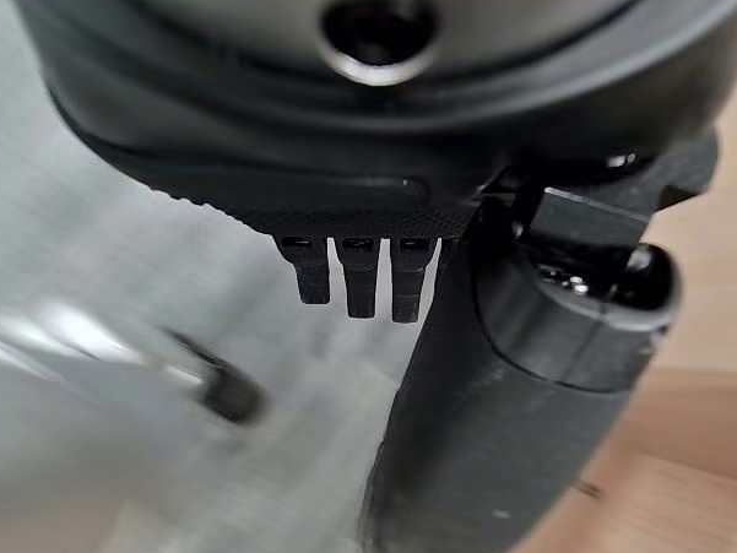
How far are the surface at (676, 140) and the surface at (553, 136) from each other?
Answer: About 2 cm
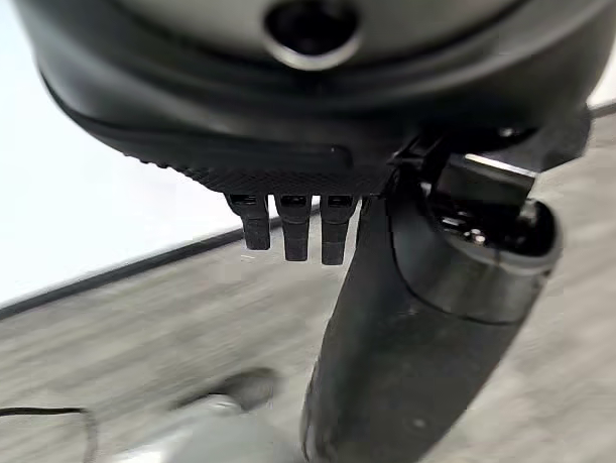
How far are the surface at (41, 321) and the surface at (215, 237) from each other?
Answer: About 35 cm
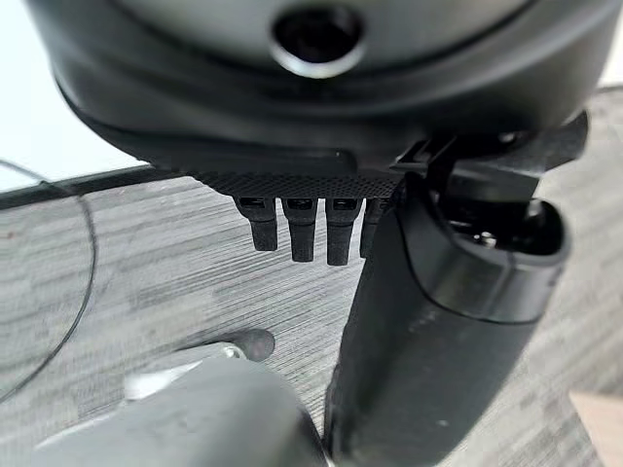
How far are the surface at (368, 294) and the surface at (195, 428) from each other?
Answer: About 7 cm
